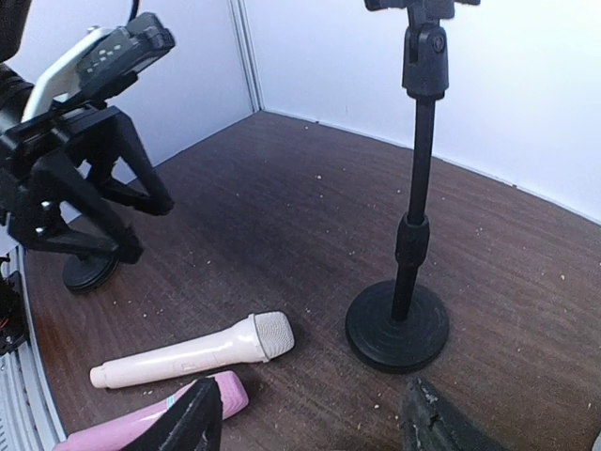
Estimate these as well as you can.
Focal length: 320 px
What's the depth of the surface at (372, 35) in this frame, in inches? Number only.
20.9
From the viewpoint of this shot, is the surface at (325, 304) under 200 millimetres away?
no
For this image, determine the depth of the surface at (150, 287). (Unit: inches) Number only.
15.6
